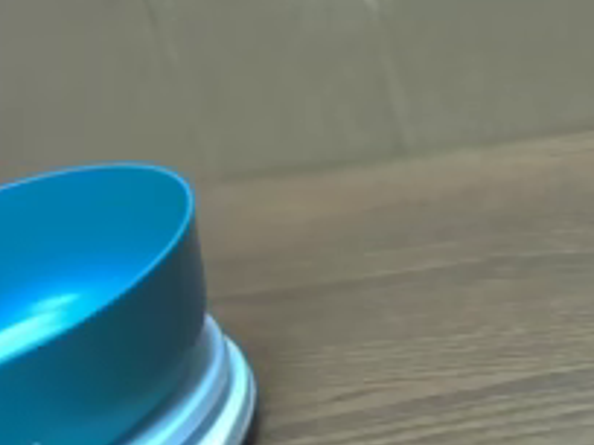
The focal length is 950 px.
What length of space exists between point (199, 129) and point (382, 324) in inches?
10.55

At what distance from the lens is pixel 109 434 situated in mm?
372

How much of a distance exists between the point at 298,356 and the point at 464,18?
0.252 meters

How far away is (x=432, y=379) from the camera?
0.423 m

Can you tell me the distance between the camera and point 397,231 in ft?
1.829

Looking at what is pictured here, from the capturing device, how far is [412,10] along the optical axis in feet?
1.983

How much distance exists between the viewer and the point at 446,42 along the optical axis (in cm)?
60.7

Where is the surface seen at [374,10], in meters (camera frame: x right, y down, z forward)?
(0.050, -0.137, 0.612)

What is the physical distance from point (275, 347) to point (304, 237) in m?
0.113

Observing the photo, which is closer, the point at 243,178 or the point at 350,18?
the point at 350,18

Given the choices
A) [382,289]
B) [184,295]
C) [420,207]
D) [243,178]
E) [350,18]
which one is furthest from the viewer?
[243,178]

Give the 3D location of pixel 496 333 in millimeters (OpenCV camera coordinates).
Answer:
(93, 52, 438)

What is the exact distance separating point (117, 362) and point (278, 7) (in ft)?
1.100

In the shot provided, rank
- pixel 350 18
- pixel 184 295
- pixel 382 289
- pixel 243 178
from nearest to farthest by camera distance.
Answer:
pixel 184 295 < pixel 382 289 < pixel 350 18 < pixel 243 178

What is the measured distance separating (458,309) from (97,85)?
343 millimetres

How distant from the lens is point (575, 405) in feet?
1.233

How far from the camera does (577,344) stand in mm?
409

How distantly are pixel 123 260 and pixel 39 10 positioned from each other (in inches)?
11.20

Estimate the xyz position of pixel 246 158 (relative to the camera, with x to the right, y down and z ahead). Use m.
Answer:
(-0.032, -0.045, 0.692)

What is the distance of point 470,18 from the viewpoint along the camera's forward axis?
0.595m

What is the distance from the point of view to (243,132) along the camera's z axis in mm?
683

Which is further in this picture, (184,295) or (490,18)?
(490,18)

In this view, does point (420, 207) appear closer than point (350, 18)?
Yes
